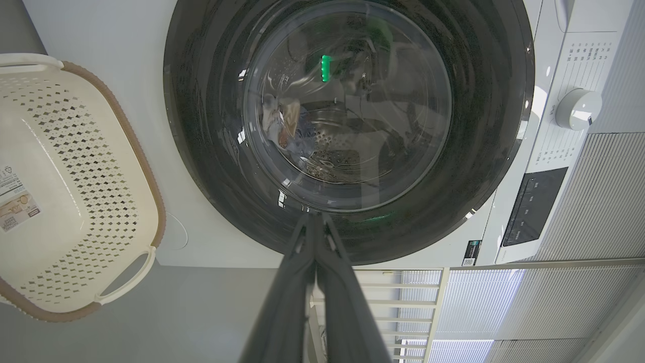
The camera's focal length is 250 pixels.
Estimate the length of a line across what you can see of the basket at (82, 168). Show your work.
Actual size ≈ 31.2 cm
Endpoints: (82, 68), (82, 316)
Size in pixels = 316 - 68 = 248 px
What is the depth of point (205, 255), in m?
0.514
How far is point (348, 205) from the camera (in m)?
0.417
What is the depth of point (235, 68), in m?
0.321
